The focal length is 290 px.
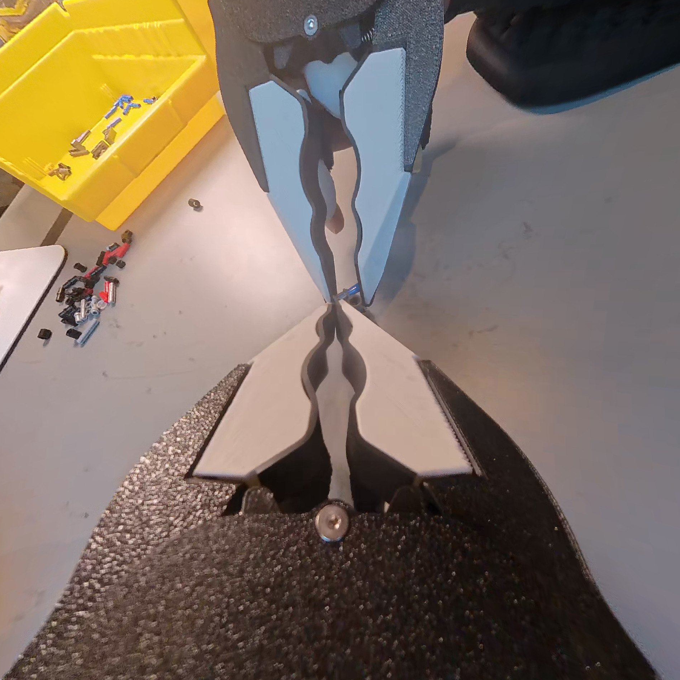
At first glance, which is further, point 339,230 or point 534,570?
point 339,230

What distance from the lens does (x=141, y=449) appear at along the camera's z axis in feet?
0.63

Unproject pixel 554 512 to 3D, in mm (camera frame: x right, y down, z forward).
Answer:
(43, 34, 58)

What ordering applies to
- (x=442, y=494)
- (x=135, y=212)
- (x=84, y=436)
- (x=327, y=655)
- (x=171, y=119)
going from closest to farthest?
(x=327, y=655) < (x=442, y=494) < (x=84, y=436) < (x=171, y=119) < (x=135, y=212)

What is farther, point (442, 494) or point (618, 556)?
point (618, 556)

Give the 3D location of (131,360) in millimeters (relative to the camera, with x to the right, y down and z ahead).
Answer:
(-164, 16, 227)

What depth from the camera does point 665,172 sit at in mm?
158

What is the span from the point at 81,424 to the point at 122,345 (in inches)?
2.52

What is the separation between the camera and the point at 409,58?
108 mm

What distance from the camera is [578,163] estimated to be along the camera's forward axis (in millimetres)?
176

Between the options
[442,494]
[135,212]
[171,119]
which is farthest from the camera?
[135,212]

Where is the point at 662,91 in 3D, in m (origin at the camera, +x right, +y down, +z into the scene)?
(0.199, -0.154, 0.177)

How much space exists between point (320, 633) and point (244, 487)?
0.03 m

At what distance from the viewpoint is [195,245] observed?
26.0 cm

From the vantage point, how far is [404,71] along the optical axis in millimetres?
109

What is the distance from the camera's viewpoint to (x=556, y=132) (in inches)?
7.48

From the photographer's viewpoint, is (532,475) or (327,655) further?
(532,475)

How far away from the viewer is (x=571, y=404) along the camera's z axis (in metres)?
0.13

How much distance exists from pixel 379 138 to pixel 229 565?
145mm

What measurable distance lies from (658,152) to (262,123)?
219 mm

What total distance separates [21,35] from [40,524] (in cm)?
56.5

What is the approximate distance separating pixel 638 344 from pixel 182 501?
7.33 inches

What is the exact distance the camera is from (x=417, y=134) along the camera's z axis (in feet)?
0.38
